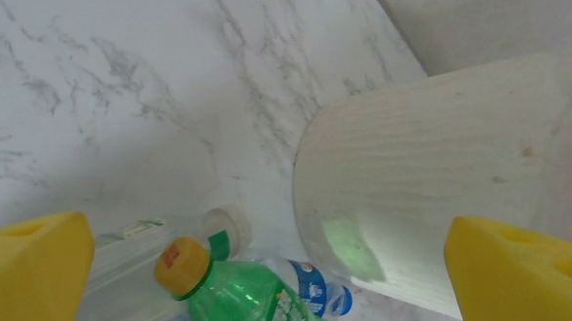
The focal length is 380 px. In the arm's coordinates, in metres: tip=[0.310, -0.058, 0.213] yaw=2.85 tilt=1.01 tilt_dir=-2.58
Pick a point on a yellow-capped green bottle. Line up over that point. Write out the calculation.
Yellow-capped green bottle: at (247, 306)
Where the gripper would land: (36, 200)
Offset right in the picture ≈ 0.089 m
Offset up in the picture ≈ -0.058 m
Picture right, in the arm's axes = (cos(yaw), sin(yaw)) = (cos(2.85), sin(2.85)) = (-0.958, 0.287)
Picture up, in the arm's axes = (-sin(yaw), cos(yaw)) = (-0.287, -0.958)
Move = offset right · picture right + offset up · picture up = 0.089 · (-0.958, 0.287) + (-0.058) · (-0.287, -0.958) = (-0.069, 0.081) m
Target = tip + move = (0.310, -0.058) + (-0.069, 0.081) = (0.241, 0.023) m
Length of the move = √((-0.069)² + 0.081²) = 0.106 m
Already lined up (within 0.02 m)? 0.106 ≥ 0.02, so no
